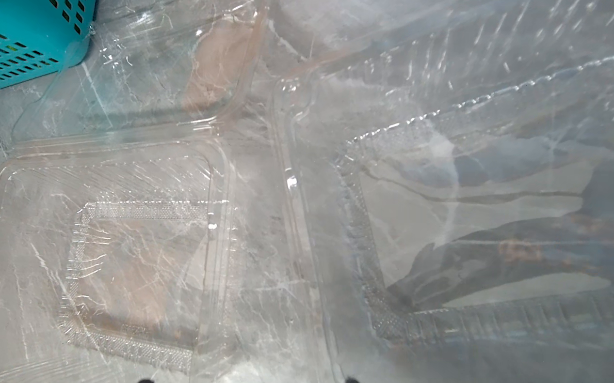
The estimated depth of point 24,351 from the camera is 20.8 centimetres.
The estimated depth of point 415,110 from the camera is 18.9 centimetres.
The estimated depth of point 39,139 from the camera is 25.9 centimetres.
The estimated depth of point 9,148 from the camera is 26.6 centimetres.
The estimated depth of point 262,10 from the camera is 23.1 centimetres.
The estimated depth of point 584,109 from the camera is 17.3 centimetres.
